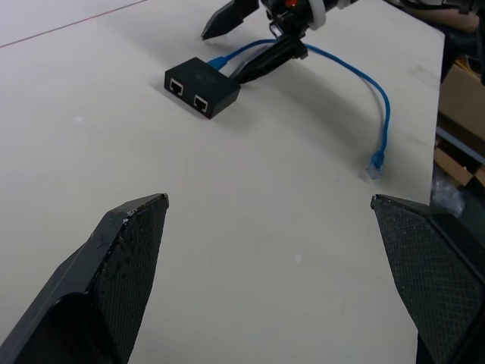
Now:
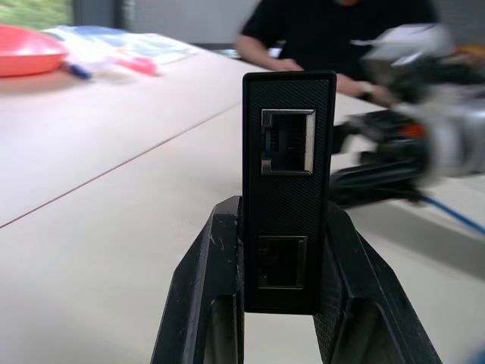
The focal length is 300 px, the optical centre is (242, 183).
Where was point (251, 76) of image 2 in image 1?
moved
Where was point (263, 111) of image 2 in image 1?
moved
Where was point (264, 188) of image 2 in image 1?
moved
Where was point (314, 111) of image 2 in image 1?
moved
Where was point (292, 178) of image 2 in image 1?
moved
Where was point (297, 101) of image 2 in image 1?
moved
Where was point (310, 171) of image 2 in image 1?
moved
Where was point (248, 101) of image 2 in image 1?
moved
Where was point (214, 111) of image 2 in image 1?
out of view
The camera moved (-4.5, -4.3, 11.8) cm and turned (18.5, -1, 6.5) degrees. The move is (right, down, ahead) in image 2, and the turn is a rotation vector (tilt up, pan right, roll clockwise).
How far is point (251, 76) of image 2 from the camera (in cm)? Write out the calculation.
Same point in image 1: it moved, so can't triangulate
Estimated depth ~ 6.8 cm
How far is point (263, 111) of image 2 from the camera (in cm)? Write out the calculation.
Same point in image 1: it moved, so can't triangulate
Estimated depth ~ 6.8 cm
